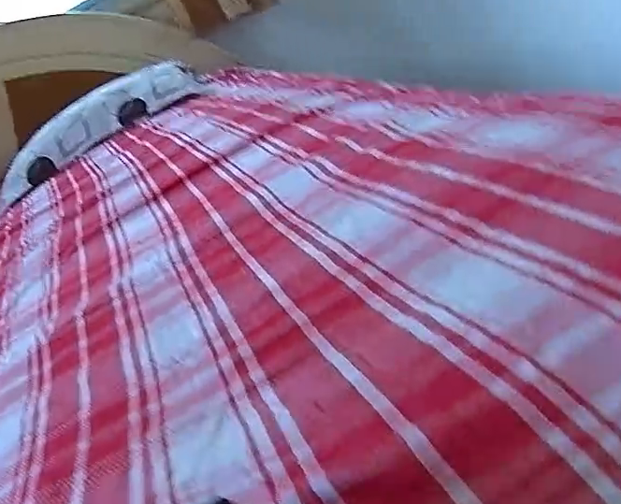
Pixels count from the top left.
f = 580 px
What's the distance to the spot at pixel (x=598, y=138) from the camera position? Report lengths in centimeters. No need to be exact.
Close to 41 centimeters.

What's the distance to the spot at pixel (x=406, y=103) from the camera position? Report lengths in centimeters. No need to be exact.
Close to 71 centimeters.

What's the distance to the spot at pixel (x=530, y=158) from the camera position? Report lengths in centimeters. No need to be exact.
Close to 43 centimeters.

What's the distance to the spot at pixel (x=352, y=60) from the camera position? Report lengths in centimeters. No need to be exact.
Close to 193 centimeters.

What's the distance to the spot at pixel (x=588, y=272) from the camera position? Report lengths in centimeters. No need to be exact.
Close to 28 centimeters.

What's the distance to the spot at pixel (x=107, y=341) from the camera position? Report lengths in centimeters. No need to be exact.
Close to 47 centimeters.

